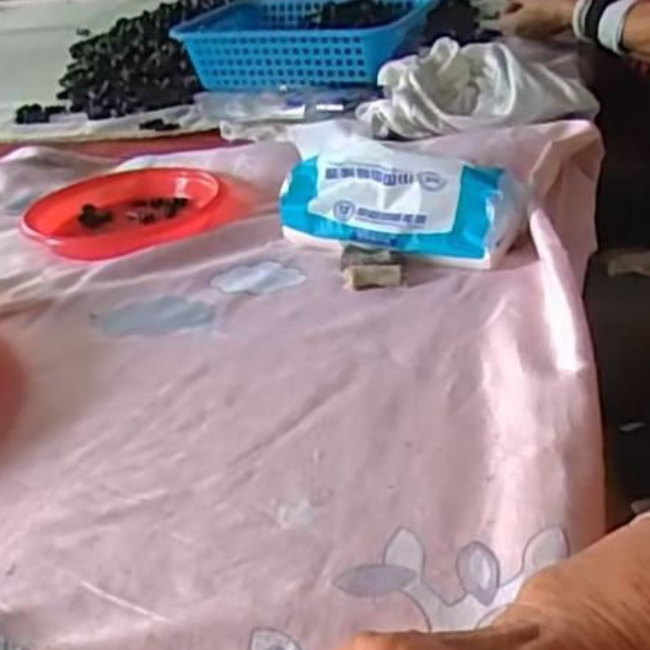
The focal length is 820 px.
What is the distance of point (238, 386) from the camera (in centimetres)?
45.7

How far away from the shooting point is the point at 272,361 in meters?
0.480

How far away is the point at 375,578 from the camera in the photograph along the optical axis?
32.6 cm

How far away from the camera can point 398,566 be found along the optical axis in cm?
33.1

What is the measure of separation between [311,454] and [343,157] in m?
0.245

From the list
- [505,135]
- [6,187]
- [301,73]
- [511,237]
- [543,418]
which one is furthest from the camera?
[301,73]

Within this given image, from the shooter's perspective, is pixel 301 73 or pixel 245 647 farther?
pixel 301 73

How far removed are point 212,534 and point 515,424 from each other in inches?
5.94

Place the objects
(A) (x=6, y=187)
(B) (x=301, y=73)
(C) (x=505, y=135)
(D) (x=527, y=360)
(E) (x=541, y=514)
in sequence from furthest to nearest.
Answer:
(B) (x=301, y=73), (A) (x=6, y=187), (C) (x=505, y=135), (D) (x=527, y=360), (E) (x=541, y=514)

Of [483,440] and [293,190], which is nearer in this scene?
[483,440]

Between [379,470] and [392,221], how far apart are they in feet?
0.722

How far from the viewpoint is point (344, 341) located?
48.7 cm

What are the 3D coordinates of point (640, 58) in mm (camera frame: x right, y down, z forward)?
(395, -334, 1016)

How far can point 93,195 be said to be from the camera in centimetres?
74.6

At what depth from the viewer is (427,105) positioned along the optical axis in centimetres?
83.2

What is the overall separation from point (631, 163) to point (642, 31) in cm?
15.7

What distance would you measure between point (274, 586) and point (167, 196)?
0.478 metres

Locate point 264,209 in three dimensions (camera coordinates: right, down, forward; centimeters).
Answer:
(-4.9, -9.5, 67.0)

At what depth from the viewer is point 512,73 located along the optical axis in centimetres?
88.3

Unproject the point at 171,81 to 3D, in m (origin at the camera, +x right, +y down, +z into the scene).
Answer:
(-0.207, -0.329, 1.102)

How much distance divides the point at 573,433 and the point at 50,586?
0.778ft

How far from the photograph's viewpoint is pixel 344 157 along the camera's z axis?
0.563 m

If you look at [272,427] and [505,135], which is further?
[505,135]
